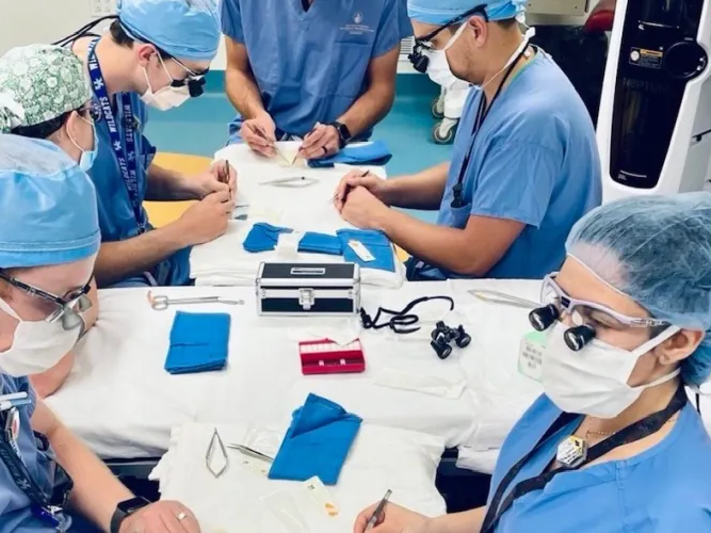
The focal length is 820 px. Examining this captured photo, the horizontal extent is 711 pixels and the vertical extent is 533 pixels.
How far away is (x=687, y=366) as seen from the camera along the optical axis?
1242mm

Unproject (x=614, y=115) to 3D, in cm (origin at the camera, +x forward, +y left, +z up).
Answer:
(354, -110, 64)

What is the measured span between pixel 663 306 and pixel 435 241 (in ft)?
3.18

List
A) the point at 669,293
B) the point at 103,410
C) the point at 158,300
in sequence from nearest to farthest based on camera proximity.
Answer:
the point at 669,293
the point at 103,410
the point at 158,300

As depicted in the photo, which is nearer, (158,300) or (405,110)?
(158,300)

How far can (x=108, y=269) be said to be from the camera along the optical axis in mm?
2087

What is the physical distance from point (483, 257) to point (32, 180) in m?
1.20

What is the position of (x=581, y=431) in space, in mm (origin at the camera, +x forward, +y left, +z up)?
(1347, -367, -268)

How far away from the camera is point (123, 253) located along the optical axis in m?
2.09

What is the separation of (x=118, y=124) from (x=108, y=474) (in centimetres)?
104

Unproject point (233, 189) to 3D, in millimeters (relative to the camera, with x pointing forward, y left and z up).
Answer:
(2421, 360, 229)

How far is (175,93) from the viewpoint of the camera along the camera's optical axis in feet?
7.18

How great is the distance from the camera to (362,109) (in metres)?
2.93

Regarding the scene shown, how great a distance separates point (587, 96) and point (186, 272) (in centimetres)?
310

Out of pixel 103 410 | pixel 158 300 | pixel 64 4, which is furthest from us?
pixel 64 4

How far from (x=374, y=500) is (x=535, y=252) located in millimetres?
946

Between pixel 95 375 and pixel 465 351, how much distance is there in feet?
2.56

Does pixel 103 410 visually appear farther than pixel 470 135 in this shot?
No

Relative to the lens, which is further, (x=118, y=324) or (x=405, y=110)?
(x=405, y=110)

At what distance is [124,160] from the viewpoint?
220 centimetres

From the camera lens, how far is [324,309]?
1889 mm

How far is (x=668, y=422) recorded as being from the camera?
1.21 m

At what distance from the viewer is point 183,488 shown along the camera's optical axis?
1.42 m
